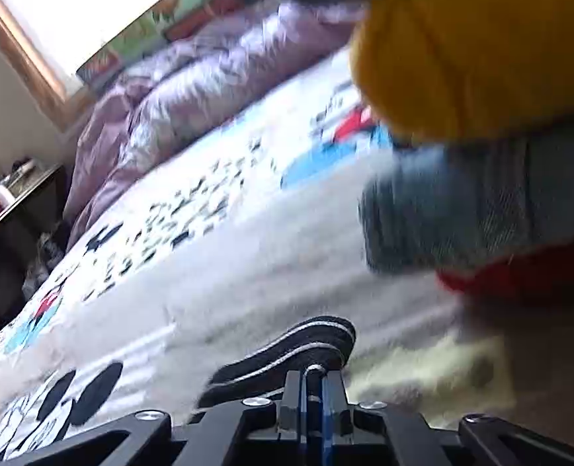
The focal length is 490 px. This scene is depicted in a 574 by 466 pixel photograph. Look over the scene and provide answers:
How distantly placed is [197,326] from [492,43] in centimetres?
27.7

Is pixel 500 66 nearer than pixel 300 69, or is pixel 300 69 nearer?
pixel 500 66

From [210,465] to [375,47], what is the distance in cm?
12.4

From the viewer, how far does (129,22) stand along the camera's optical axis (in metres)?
1.592

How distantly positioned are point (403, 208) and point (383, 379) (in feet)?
0.245

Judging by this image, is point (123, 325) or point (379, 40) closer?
point (379, 40)

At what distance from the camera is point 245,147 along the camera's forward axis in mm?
800

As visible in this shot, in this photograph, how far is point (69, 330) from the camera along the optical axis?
0.563 meters

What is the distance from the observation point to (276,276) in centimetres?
33.1

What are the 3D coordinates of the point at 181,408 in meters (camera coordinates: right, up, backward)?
(-0.062, -0.100, -0.267)

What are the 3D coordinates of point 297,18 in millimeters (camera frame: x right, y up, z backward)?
(21, 531, -1140)

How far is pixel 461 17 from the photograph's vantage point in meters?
0.123

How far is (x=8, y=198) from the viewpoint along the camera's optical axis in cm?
162.9

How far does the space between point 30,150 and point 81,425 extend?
1.838 meters

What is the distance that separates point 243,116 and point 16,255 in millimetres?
1582

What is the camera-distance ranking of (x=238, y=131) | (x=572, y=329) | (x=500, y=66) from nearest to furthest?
1. (x=500, y=66)
2. (x=572, y=329)
3. (x=238, y=131)

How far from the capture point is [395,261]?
0.179m

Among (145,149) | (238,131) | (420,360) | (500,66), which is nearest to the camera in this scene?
(500,66)

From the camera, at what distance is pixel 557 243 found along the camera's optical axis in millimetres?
144

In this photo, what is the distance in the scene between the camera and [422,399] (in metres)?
0.176

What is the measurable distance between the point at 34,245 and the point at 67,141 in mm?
563

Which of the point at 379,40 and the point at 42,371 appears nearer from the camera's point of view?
the point at 379,40

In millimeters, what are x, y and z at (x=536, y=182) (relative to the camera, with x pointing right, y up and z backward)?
(75, 16, -136)
